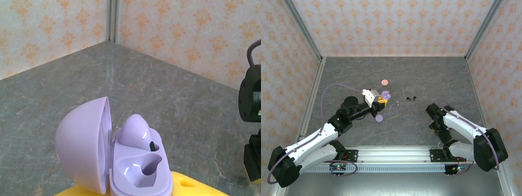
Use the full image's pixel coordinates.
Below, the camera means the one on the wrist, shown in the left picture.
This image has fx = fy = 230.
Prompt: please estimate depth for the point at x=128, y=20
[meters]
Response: 0.854

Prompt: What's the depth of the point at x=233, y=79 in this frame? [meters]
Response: 0.709

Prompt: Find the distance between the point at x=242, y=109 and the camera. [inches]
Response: 11.5

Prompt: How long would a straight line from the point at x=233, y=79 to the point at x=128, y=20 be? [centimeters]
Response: 43.1

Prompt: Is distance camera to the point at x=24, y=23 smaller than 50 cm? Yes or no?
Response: No

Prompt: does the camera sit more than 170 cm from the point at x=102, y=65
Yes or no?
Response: No

